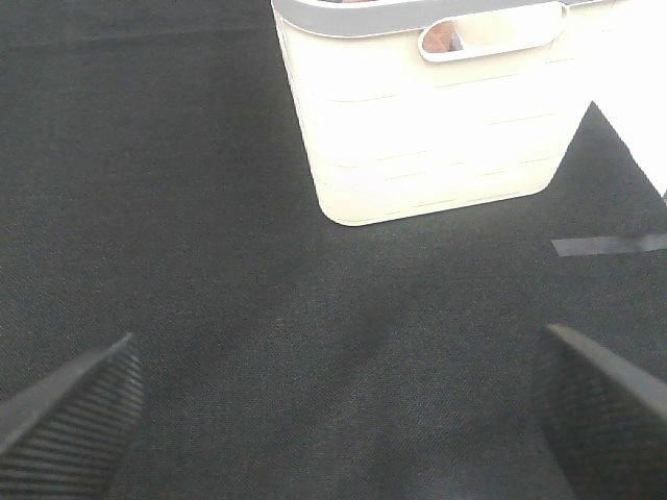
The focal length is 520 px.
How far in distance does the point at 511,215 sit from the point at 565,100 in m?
0.12

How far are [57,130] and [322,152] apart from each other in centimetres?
33.7

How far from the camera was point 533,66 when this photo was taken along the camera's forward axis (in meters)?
0.34

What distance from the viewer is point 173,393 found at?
37.1cm

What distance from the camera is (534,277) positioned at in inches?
16.46

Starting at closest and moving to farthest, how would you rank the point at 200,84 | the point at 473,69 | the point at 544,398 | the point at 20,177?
the point at 544,398 → the point at 473,69 → the point at 20,177 → the point at 200,84

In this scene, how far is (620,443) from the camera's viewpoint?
0.266 ft

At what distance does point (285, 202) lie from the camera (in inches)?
18.98

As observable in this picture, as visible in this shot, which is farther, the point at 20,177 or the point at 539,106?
the point at 20,177

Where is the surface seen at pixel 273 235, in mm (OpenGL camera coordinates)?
(-53, -3, -457)

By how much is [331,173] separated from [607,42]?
204mm

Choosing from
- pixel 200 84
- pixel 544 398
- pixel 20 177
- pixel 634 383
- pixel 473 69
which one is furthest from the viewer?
pixel 200 84

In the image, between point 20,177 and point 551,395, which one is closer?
point 551,395

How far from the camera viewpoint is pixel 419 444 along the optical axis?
34.2cm

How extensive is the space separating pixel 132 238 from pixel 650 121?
49.4 centimetres

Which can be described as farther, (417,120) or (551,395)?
(417,120)

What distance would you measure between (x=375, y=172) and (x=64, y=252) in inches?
10.99

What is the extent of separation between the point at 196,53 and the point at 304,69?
1.202ft

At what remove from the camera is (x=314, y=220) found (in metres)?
0.47

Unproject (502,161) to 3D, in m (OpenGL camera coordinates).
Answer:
(0.136, 0.057, -0.422)

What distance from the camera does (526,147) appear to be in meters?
0.41

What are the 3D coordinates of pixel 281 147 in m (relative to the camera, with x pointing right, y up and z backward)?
(-0.053, 0.086, -0.530)

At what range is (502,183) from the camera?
0.45m
